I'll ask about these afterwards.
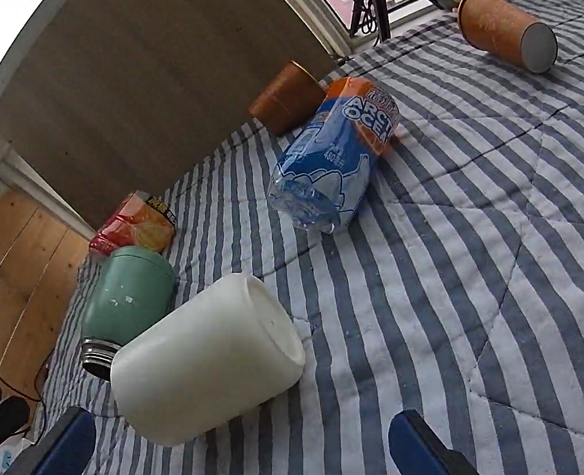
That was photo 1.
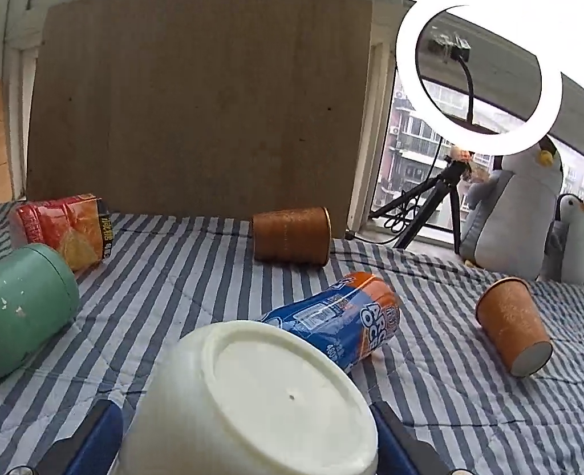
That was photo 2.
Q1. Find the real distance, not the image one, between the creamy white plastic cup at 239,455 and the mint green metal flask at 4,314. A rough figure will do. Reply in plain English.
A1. My estimate is 21 cm.

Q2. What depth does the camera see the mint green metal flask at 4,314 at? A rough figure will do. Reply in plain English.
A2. It's 17 cm away.

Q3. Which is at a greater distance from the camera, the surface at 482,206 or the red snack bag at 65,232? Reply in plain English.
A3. Looks like the surface at 482,206.

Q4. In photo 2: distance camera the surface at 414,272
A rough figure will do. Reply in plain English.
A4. Close to 47 cm.

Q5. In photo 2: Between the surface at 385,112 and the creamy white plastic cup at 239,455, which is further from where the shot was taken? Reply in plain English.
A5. The farther one is the surface at 385,112.

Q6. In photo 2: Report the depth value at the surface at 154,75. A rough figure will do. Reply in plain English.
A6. 48 cm from the camera.

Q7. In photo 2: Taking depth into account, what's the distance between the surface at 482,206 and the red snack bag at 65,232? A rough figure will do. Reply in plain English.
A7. It comes to 65 cm.

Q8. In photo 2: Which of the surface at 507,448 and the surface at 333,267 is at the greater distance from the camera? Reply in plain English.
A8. Looks like the surface at 333,267.

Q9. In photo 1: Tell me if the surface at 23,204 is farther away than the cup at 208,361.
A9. Yes.

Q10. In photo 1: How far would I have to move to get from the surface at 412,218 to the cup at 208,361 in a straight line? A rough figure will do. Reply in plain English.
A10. Approximately 16 cm.

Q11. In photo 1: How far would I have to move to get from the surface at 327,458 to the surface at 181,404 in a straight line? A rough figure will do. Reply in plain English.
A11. I'd say 8 cm.

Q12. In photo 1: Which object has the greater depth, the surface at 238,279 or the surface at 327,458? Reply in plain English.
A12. The more distant is the surface at 238,279.

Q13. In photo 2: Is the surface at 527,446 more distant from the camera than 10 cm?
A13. Yes.

